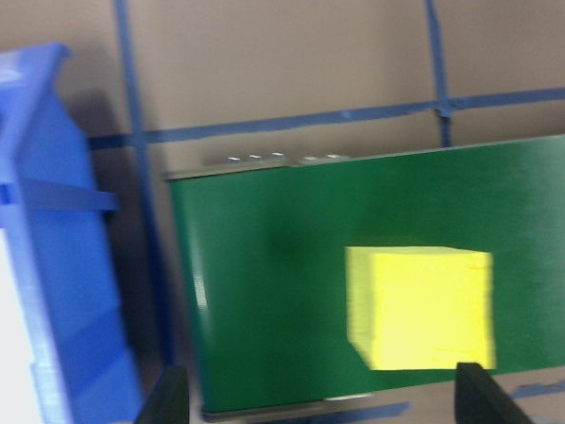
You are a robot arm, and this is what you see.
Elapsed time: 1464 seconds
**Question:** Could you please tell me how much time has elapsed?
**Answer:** The elapsed time is 1464 seconds.

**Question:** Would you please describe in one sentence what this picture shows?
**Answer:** The picture shows a yellow block on a dark green board, with a blue plastic object to the left and a tan surface marked with blue lines behind them.

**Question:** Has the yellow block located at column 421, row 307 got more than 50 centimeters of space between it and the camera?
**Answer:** No

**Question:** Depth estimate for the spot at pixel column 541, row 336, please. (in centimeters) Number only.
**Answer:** 27.5

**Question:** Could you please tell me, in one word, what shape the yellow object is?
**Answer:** Cube

